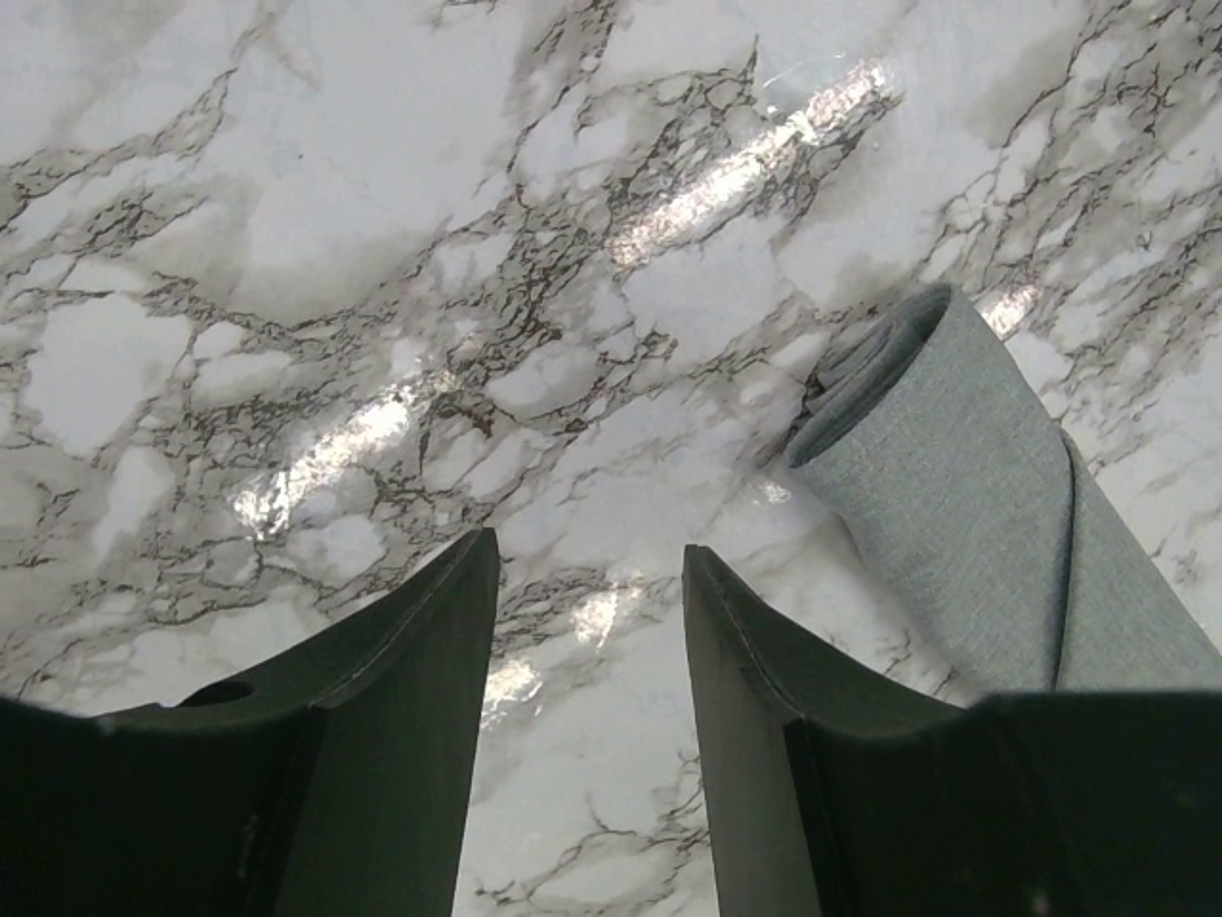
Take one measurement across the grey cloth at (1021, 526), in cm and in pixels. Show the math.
Real span ≈ 8.6 cm
Endpoints: (911, 614), (1088, 474)
Span in pixels = sqrt((1088 - 911)^2 + (614 - 474)^2) = 226 px
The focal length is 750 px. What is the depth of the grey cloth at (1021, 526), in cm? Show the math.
Depth = focal length * real span / span in pixels = 750 * 8.6 / 226 = 28.5 cm
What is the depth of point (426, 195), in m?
0.252
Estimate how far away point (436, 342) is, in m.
0.259
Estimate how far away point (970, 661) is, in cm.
28.5
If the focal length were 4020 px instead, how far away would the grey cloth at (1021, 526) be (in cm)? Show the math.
Depth = focal length * real span / span in pixels = 4020 * 8.6 / 226 = 153.0 cm
